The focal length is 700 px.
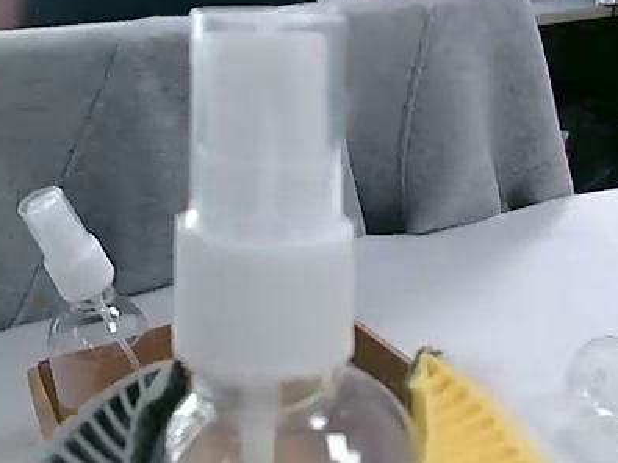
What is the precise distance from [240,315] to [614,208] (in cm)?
59.6

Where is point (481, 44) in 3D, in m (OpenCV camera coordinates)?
(0.135, -0.148, 0.574)

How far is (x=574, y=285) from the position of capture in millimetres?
511

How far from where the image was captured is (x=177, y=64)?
18.81 inches

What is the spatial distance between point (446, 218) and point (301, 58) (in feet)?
1.86

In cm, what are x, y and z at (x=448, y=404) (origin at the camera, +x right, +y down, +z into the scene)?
(2.0, 2.5, 10.6)

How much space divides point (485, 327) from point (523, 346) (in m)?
0.03

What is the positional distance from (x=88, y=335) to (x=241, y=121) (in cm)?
25.1

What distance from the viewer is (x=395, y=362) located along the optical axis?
0.37 meters

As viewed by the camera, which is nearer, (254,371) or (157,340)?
(254,371)

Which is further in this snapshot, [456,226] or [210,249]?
[456,226]

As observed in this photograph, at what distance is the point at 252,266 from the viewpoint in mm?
87

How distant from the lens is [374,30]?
1.776 feet

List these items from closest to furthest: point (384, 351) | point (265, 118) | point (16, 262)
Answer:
point (265, 118) → point (384, 351) → point (16, 262)

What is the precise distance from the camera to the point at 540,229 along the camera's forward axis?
597 mm

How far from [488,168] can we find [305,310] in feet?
1.87

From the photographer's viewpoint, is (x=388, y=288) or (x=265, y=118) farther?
(x=388, y=288)

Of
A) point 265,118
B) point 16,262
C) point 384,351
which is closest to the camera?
point 265,118

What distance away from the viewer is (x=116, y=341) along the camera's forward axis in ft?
1.03

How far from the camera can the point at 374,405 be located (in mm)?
105

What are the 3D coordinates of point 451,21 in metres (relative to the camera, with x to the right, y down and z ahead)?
(0.109, -0.163, 0.560)

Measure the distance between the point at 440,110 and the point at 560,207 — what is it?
14.3 centimetres

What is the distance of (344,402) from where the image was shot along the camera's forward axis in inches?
3.98
